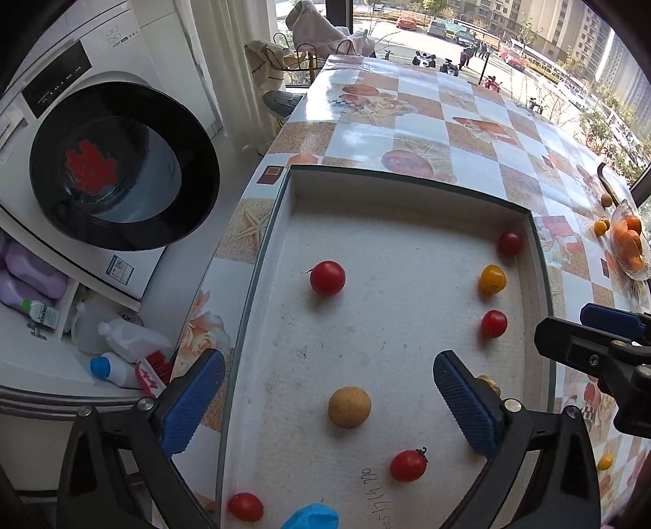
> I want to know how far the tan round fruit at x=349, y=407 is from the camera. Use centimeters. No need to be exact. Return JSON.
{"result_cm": 12}
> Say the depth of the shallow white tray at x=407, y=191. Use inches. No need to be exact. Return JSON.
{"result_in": 7}
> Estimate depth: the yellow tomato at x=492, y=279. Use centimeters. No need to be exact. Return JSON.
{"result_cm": 16}
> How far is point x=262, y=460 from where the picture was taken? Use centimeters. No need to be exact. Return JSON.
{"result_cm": 13}
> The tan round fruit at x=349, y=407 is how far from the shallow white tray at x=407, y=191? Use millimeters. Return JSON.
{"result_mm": 157}
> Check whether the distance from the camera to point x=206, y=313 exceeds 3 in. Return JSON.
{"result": true}
